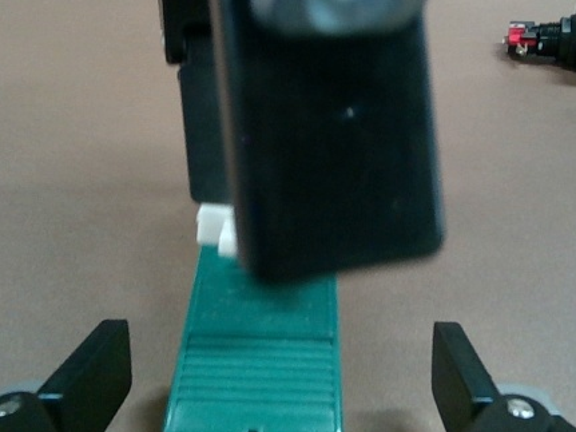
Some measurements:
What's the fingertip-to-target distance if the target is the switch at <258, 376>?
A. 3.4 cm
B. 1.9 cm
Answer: A
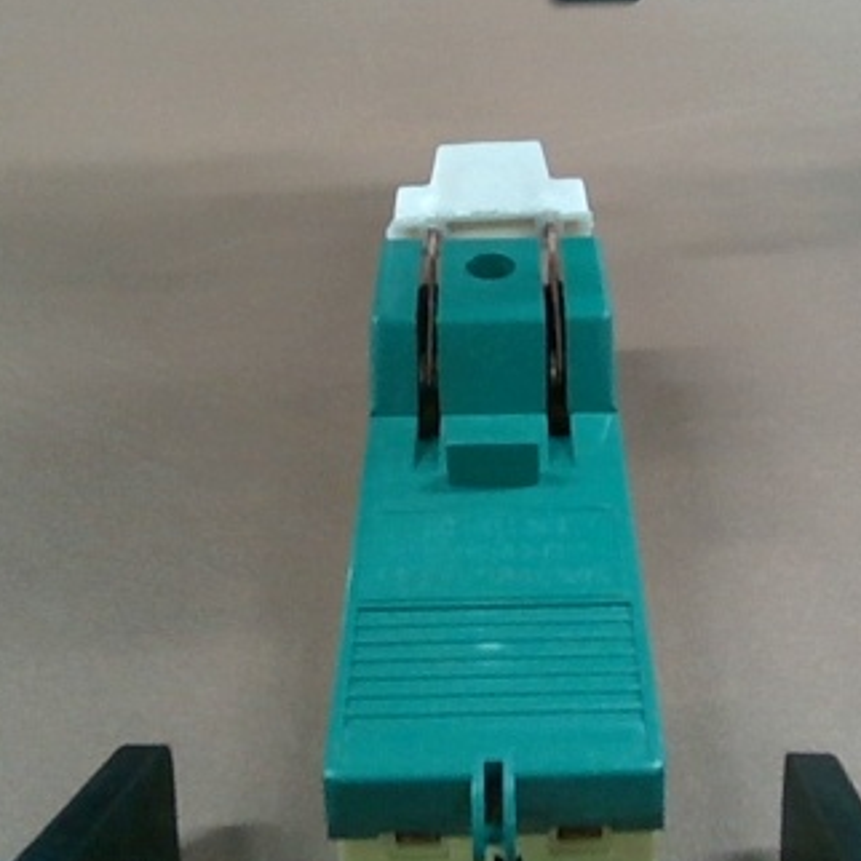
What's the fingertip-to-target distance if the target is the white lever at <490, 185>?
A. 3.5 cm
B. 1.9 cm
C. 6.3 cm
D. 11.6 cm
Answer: D
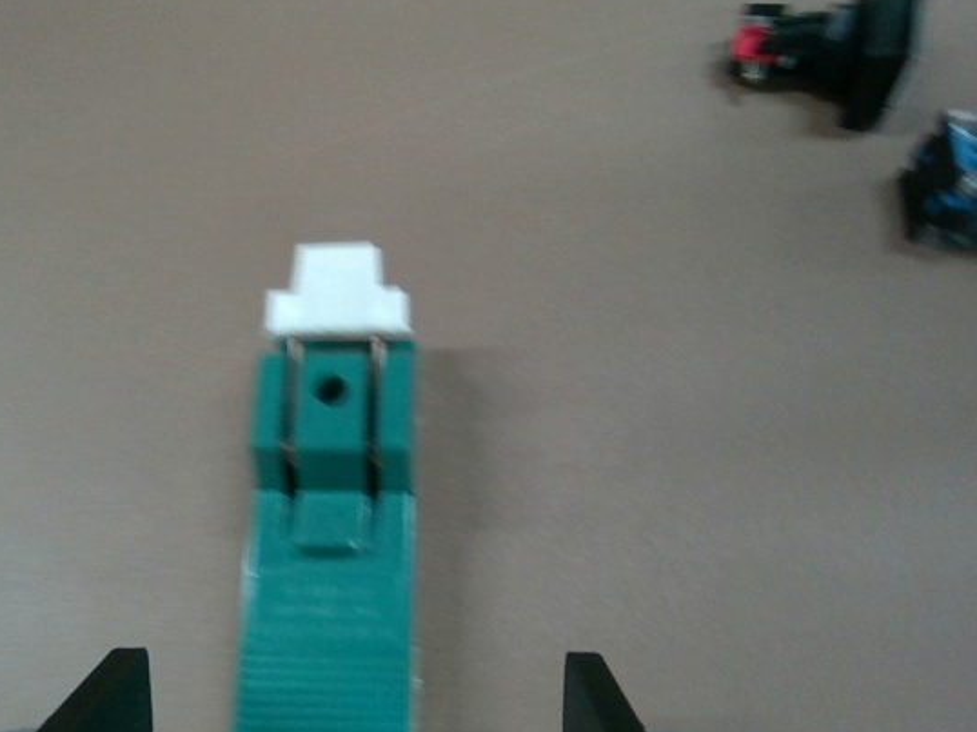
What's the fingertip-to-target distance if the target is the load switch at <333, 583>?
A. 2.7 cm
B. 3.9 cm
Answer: A
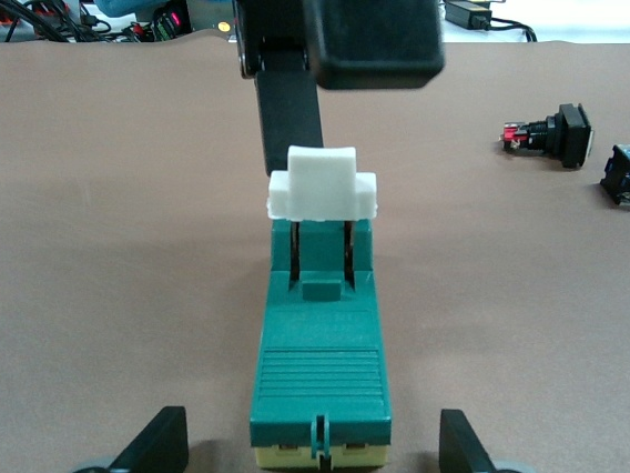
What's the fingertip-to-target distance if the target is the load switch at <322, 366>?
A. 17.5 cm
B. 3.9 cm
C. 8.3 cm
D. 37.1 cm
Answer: B
